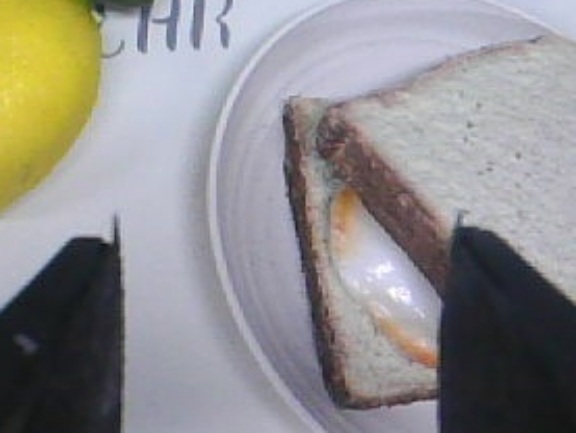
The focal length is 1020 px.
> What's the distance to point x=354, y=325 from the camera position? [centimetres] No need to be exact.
33 cm
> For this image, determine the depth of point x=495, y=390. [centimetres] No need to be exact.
10 cm
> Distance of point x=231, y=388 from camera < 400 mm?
yes
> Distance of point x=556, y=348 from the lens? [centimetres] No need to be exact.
9 cm
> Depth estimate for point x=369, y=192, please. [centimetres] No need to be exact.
32 cm
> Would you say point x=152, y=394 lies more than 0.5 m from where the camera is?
no
